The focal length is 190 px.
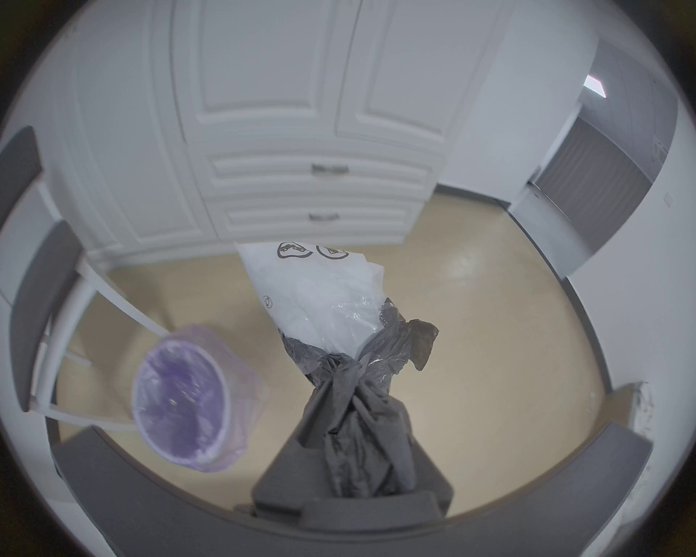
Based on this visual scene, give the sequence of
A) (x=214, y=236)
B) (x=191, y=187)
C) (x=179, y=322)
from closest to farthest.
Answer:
(x=191, y=187) < (x=179, y=322) < (x=214, y=236)

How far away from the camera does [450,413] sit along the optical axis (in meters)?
0.497

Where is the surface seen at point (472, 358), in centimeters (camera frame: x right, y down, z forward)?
(48.7, 30.9, 62.0)

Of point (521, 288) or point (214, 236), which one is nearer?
point (214, 236)

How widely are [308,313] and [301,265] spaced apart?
29mm

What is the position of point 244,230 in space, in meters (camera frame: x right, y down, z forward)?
(-0.376, -0.176, 0.619)

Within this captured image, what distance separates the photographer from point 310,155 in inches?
17.83

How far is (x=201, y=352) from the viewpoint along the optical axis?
0.913 ft

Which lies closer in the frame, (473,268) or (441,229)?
(473,268)

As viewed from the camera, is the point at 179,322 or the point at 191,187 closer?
the point at 191,187

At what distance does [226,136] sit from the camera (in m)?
0.344

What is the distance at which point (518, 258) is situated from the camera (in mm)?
1117

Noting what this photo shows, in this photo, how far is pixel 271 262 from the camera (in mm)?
110

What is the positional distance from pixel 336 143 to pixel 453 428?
0.938 m

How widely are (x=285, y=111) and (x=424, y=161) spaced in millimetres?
446

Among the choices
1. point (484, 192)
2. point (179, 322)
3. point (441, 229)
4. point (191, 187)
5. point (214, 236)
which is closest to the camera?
point (191, 187)

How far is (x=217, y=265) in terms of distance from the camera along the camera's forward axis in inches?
25.63

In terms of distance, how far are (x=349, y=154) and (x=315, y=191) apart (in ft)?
0.506

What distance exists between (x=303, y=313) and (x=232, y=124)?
52.2 centimetres

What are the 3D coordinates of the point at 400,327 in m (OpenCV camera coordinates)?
(0.030, 0.027, 0.104)

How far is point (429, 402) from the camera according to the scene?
1.680ft

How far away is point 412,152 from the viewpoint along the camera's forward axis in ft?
1.646

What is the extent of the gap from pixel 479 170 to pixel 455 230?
66.6 centimetres
